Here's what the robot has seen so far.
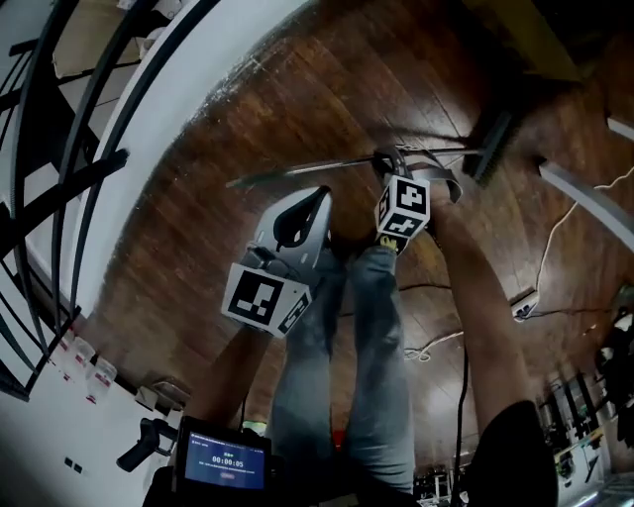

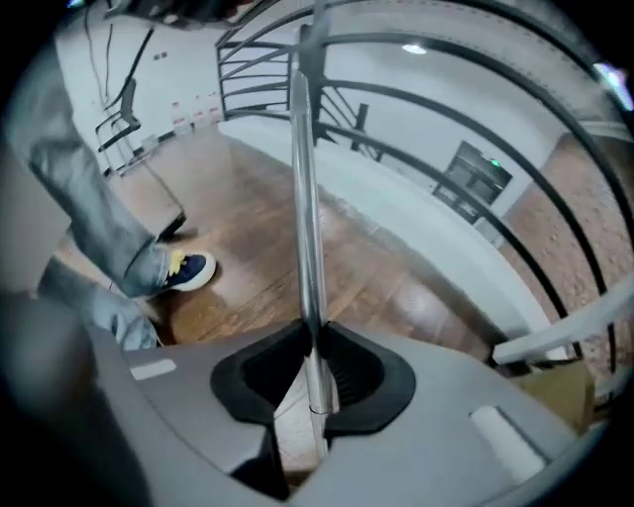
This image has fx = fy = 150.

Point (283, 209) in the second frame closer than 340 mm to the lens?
no
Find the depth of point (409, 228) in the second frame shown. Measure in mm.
about 445 mm
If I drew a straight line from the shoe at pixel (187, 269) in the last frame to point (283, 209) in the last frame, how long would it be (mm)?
about 373 mm
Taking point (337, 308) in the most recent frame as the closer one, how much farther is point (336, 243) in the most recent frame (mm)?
about 114 mm
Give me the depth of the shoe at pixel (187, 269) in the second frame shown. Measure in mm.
about 334 mm
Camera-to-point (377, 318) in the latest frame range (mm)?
about 325 mm
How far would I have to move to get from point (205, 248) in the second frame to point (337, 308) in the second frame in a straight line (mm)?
about 444 mm
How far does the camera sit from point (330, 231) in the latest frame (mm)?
about 481 mm
